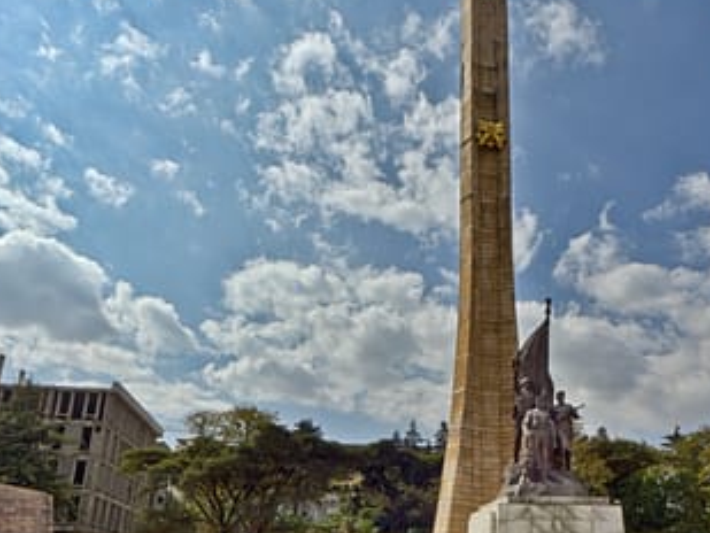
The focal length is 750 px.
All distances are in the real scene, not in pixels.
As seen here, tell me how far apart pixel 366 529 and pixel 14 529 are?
64.3 feet

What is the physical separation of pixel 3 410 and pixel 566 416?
2925 centimetres

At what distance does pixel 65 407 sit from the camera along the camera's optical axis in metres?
47.2

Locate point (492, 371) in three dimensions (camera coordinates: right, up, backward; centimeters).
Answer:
(399, -303, -2136)

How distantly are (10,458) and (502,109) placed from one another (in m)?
24.5

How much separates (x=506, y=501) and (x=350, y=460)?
17.5m

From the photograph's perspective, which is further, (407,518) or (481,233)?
(407,518)

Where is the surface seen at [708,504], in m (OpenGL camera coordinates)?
(14.70, -9.89, -30.21)

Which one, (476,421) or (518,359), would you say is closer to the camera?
(518,359)

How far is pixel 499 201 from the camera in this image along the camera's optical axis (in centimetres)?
2339

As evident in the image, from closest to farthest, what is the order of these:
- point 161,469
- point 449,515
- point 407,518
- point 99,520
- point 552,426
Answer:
point 552,426
point 449,515
point 161,469
point 407,518
point 99,520

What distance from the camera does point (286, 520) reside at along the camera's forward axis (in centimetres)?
3558

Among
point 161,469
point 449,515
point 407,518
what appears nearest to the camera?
point 449,515

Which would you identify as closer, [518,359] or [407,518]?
[518,359]

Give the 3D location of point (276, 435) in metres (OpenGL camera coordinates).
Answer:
(-2.82, -6.20, -27.30)

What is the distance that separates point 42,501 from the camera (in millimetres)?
16307

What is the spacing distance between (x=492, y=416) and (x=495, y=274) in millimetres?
4316

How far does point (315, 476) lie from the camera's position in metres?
28.3

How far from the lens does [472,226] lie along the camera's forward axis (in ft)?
75.5

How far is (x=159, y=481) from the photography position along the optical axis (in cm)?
3043

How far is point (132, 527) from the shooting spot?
173 ft

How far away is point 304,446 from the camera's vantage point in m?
27.7

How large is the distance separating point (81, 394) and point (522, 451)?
40027 mm
